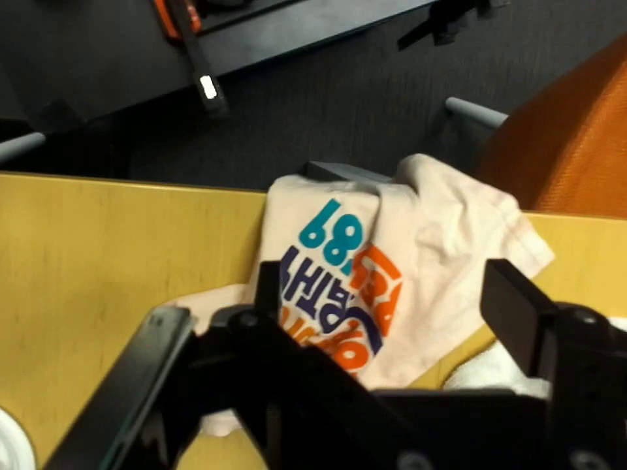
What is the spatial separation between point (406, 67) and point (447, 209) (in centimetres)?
83.8

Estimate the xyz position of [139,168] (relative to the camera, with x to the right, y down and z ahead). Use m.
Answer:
(-0.426, -0.162, 1.162)

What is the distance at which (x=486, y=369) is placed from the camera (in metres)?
0.515

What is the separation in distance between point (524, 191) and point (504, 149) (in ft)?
0.565

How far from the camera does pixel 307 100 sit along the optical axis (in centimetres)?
118.4

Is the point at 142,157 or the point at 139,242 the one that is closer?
the point at 139,242

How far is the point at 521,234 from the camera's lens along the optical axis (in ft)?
1.589

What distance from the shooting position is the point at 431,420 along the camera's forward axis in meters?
0.089

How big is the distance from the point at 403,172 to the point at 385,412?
0.428 m

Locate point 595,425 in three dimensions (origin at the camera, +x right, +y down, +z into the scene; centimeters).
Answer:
(4.5, 3.0, 7.8)

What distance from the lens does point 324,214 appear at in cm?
45.1

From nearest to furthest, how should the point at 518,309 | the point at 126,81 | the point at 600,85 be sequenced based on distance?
the point at 518,309 < the point at 126,81 < the point at 600,85

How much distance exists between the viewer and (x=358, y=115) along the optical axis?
120.7 centimetres

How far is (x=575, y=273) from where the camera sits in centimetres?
52.0

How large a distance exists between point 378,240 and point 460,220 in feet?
0.283

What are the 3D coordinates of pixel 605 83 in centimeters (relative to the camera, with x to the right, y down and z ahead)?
(35.8, -18.7, 59.9)

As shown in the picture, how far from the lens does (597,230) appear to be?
515mm

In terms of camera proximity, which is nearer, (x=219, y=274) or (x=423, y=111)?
(x=219, y=274)

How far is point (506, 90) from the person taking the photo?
124.1 cm

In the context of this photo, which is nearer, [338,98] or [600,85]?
[600,85]

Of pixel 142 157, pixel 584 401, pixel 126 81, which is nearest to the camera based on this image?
pixel 584 401

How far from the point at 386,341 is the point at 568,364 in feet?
1.255

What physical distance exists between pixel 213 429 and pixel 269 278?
1.250ft
